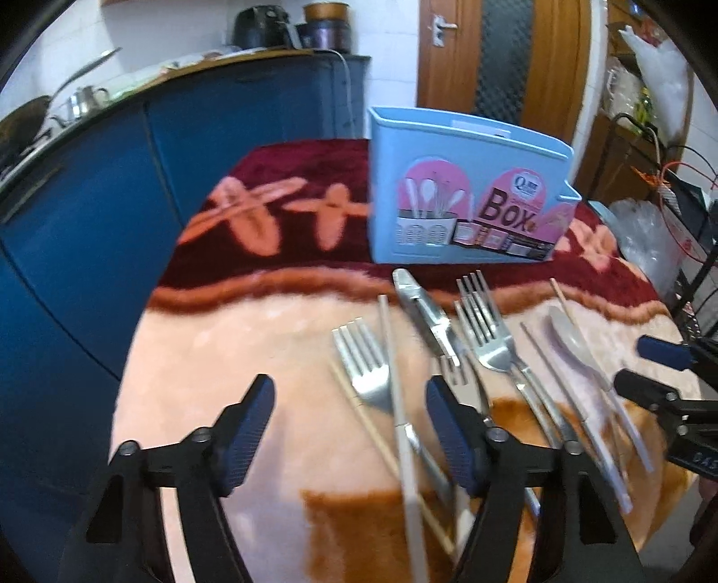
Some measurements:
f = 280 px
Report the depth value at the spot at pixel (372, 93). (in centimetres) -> approx. 117.6 cm
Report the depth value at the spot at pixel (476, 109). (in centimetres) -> approx. 100.0 cm
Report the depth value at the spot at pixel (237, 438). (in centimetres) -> approx. 7.3 cm
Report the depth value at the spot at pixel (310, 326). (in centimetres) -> approx. 17.6 cm
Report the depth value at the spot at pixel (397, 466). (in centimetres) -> approx. 12.2 cm
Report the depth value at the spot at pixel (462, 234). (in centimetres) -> approx. 19.3 cm
